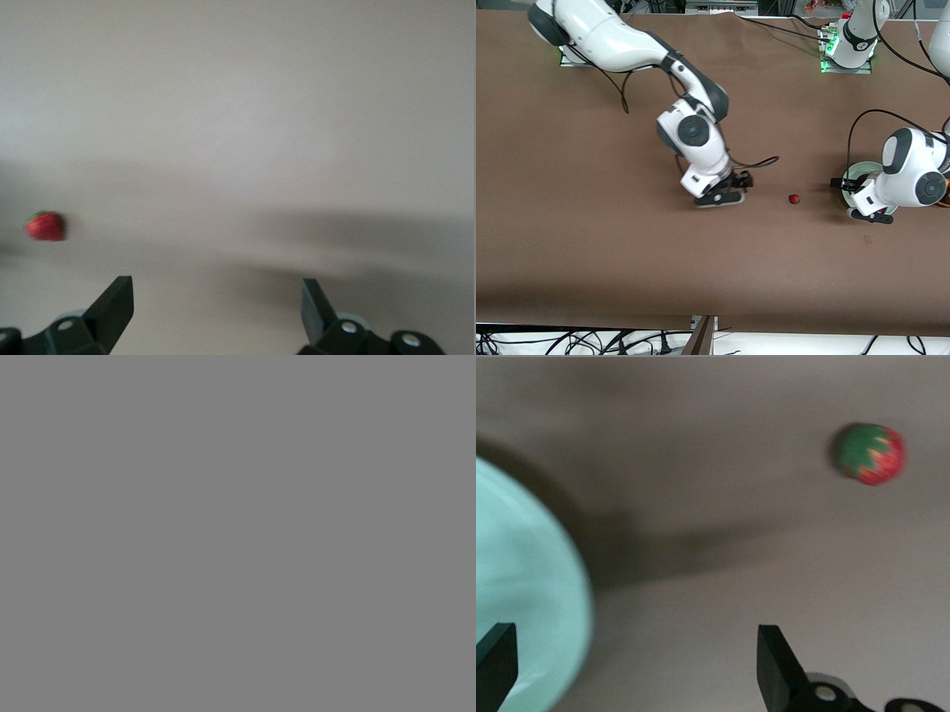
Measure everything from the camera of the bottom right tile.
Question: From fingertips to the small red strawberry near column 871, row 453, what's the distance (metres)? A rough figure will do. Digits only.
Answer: 0.15

